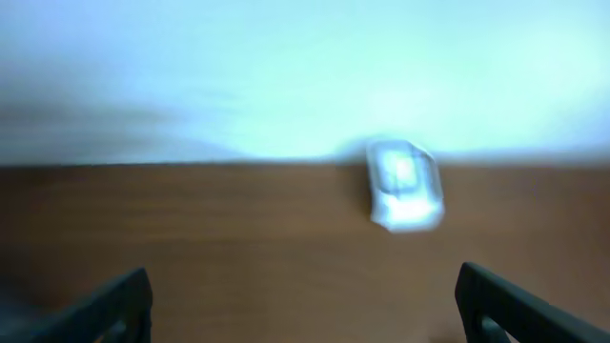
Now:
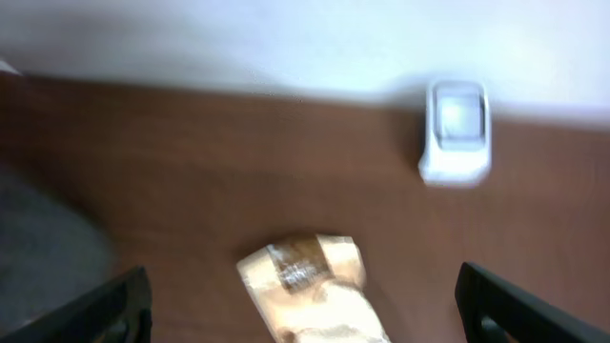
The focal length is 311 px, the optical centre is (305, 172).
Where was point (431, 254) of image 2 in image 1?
[404, 299]
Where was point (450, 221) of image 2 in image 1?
[416, 264]
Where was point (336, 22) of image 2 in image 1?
[295, 97]
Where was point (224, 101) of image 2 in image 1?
[193, 171]
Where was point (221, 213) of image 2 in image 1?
[198, 284]
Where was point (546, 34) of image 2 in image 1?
[467, 99]
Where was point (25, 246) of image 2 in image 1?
out of view
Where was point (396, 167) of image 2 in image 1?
[361, 218]
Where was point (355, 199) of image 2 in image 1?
[327, 254]
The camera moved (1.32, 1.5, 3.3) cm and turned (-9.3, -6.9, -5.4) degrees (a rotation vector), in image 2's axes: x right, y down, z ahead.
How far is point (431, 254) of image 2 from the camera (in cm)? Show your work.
Match in image 1: (404, 299)
Lens distortion: small
With the camera's turn undone = (404, 299) rotated by (9.3, 6.9, 5.4) degrees = (430, 258)
Shift in y = 258 - 254 = 4 px, too small to triangulate
Depth ≈ 45.2 cm
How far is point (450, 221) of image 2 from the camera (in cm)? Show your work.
Match in image 1: (416, 264)
Lens distortion: small
With the camera's turn undone = (416, 264) rotated by (9.3, 6.9, 5.4) degrees = (448, 226)
Shift in y = 226 - 221 = 5 px, too small to triangulate
Depth ≈ 47.1 cm
